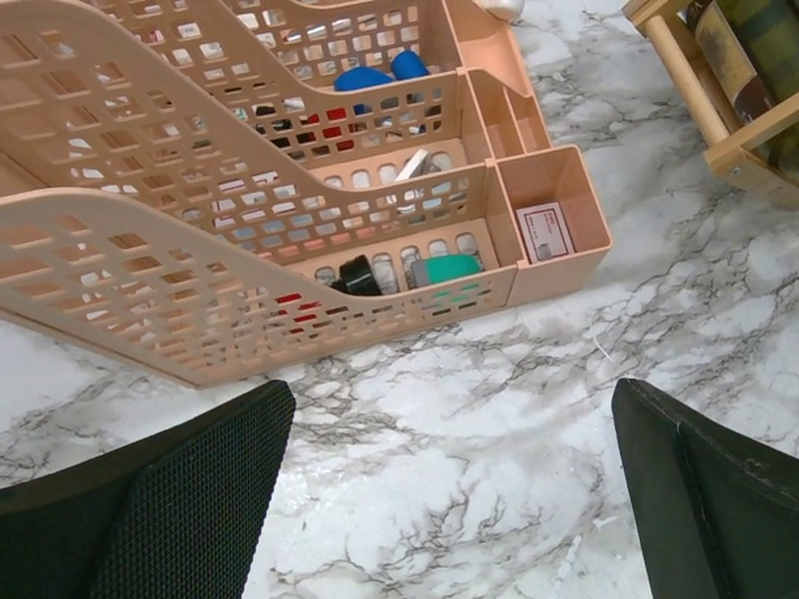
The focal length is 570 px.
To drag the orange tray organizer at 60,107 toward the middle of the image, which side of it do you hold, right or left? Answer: Right
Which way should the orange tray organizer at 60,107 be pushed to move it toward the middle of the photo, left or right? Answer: Right
